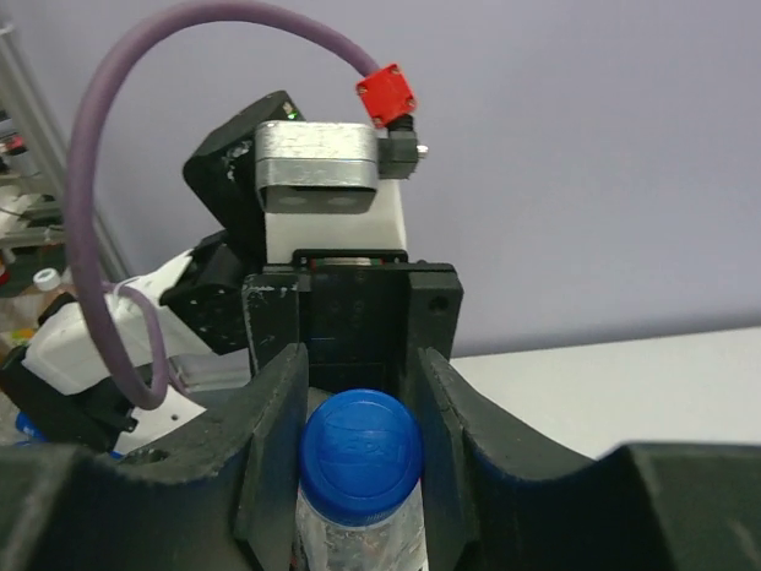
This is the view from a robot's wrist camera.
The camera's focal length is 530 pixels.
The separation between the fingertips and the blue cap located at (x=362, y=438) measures 3.0 centimetres.
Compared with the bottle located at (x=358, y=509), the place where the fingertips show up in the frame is higher.
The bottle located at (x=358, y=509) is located 4.3 centimetres from the end effector's fingertips.
